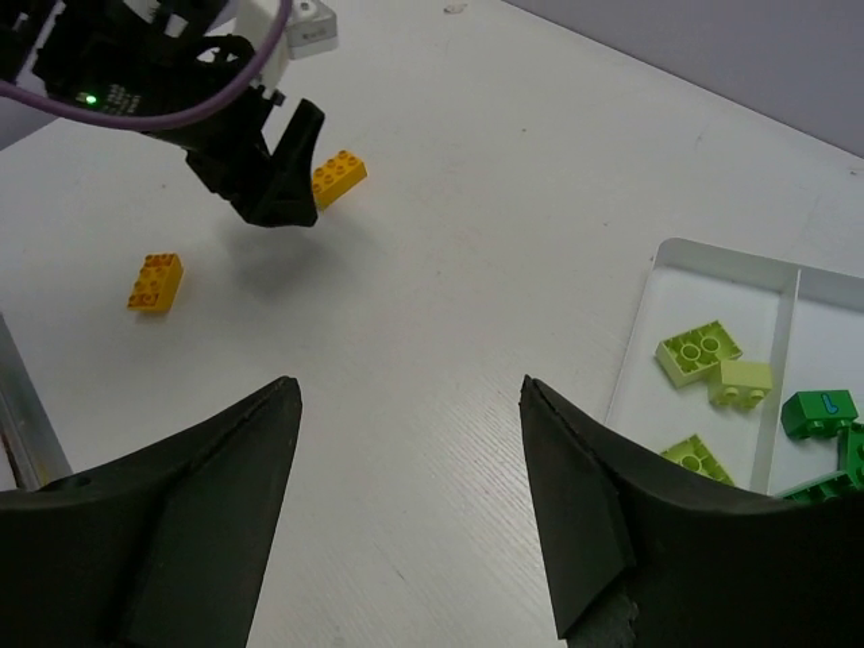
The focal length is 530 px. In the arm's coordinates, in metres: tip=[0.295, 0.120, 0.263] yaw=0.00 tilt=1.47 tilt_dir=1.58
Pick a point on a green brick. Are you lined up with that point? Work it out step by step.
Green brick: at (824, 415)
Where the gripper would land if it went straight down: (468, 557)
Offset right in the picture ≈ 0.235 m
Offset up in the picture ≈ 0.074 m
Picture right, in the arm's axes = (cos(yaw), sin(yaw)) = (cos(0.00), sin(0.00)) = (1.000, 0.000)
Picture up, in the arm's axes = (-sin(yaw), cos(yaw)) = (0.000, 1.000)
Move = offset right × picture right + offset up × picture up = 0.235 × (1.000, 0.000) + 0.074 × (0.000, 1.000) = (0.235, 0.074) m
Target = tip + move = (0.295, 0.120) + (0.235, 0.074) = (0.530, 0.194) m
Length of the move = √(0.235² + 0.074²) = 0.246 m
Lined up (within 0.02 m)? 0.246 ≥ 0.02, so no
